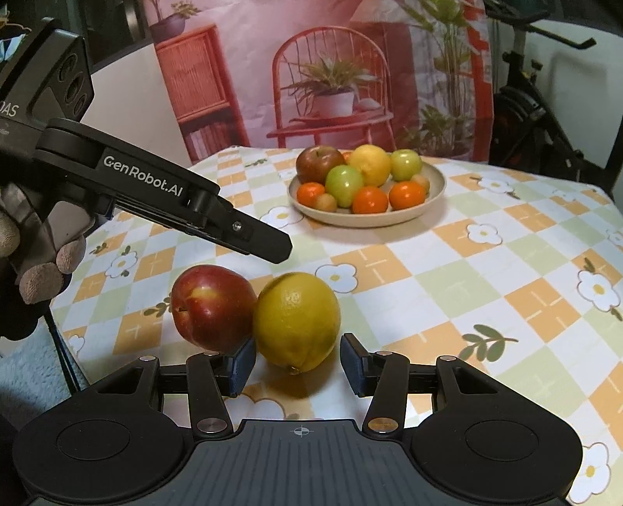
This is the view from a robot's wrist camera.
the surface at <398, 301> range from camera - 215 millimetres.
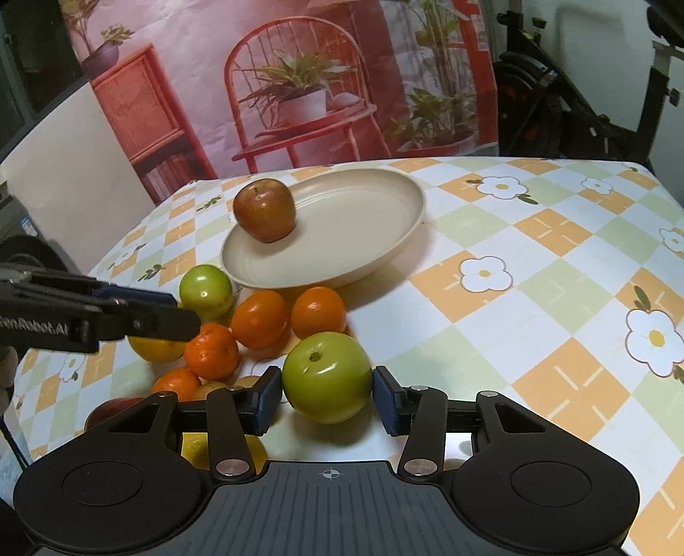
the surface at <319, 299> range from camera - 200 millimetres.
